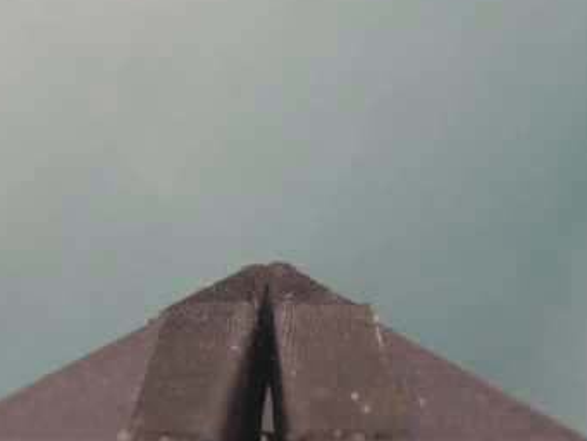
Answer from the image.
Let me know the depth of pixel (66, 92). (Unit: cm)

25.9 cm

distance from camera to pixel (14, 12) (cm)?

27.4 cm

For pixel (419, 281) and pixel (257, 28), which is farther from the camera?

pixel (257, 28)

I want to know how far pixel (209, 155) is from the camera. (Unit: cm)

25.0 cm

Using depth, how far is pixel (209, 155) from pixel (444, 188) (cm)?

5.3 cm

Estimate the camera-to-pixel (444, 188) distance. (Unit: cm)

24.8 cm

